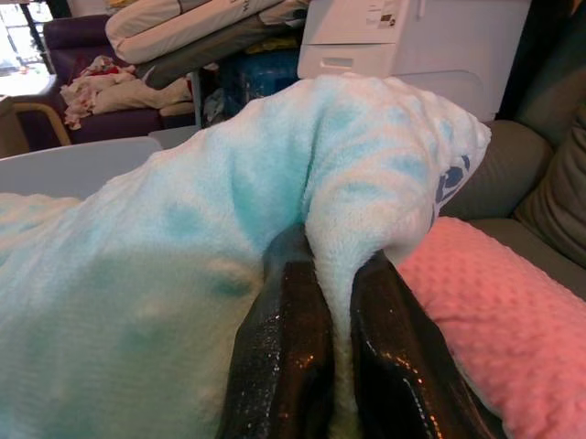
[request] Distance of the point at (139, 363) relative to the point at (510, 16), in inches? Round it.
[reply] Estimated: 41 inches.
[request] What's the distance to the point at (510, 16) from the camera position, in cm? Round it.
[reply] It's 83 centimetres away.
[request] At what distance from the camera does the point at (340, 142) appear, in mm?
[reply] 104 millimetres, roughly.
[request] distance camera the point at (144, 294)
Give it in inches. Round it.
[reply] Its depth is about 3 inches.
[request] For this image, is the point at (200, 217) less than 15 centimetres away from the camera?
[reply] yep
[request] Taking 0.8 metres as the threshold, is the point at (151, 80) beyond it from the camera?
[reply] yep
